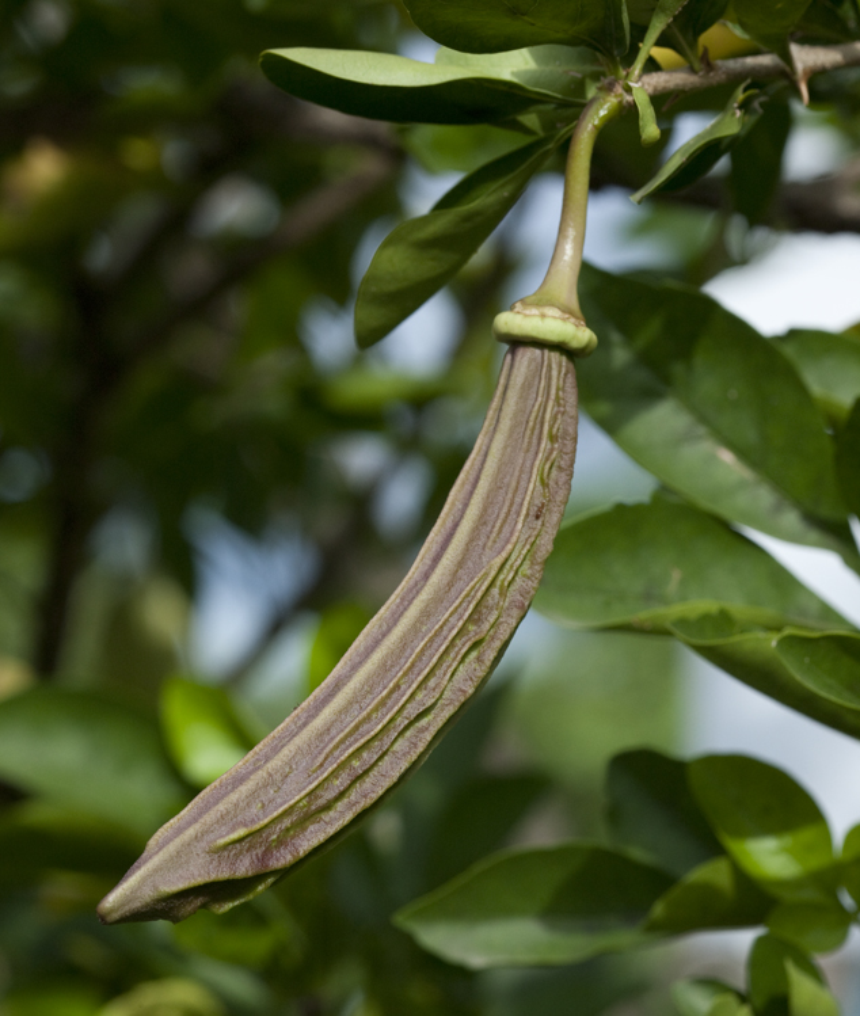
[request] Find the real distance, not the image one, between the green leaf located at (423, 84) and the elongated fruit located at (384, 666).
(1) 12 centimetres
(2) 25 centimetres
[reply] (1) 12 centimetres
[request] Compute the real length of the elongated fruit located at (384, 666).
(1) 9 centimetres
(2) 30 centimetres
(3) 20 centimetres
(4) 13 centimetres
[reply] (4) 13 centimetres
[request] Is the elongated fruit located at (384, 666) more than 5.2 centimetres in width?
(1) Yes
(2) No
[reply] (2) No
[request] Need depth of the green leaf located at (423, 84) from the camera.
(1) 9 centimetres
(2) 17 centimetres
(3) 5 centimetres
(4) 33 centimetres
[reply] (4) 33 centimetres
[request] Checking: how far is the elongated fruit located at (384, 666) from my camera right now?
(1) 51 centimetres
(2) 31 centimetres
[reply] (2) 31 centimetres
